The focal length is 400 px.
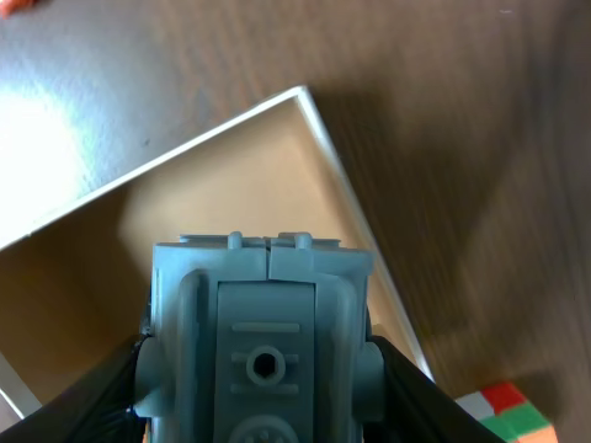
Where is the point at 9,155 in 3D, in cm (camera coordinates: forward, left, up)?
(23.8, 18.4, 4.2)

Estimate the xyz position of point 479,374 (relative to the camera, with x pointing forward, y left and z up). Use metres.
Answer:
(0.335, -0.146, -0.123)

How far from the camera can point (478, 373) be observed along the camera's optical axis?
0.33 metres

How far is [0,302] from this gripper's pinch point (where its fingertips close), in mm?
174

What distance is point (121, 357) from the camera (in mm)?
80

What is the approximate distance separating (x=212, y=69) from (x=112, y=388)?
213 mm

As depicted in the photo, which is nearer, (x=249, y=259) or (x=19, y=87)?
(x=249, y=259)

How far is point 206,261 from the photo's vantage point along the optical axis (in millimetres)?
77

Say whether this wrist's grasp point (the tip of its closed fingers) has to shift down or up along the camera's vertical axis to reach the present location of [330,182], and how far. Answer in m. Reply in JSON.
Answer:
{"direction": "up", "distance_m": 0.060}

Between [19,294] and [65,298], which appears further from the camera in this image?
[65,298]

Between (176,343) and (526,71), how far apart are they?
0.29 m

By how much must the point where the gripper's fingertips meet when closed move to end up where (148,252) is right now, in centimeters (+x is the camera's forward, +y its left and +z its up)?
(17.4, 9.2, 1.3)

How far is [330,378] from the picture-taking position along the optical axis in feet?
0.25

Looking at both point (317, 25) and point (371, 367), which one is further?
point (317, 25)

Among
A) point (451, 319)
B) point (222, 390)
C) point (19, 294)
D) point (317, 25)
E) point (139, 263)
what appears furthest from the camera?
point (451, 319)

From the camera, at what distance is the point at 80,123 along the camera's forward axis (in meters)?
0.24

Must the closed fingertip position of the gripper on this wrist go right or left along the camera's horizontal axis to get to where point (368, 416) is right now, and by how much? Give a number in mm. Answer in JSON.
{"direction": "right", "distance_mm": 25}

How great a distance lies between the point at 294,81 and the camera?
251 mm

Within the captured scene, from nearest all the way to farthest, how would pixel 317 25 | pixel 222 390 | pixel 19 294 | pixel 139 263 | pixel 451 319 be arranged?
pixel 222 390 → pixel 19 294 → pixel 317 25 → pixel 139 263 → pixel 451 319

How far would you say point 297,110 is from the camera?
25.4 centimetres

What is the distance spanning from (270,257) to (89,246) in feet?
0.74

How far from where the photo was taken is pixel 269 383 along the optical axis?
0.241ft

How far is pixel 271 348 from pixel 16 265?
21.1cm

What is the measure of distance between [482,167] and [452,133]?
33mm

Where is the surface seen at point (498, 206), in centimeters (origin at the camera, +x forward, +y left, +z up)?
(29.6, -14.1, 1.1)

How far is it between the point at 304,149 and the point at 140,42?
4.75 inches

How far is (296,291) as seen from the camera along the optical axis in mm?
78
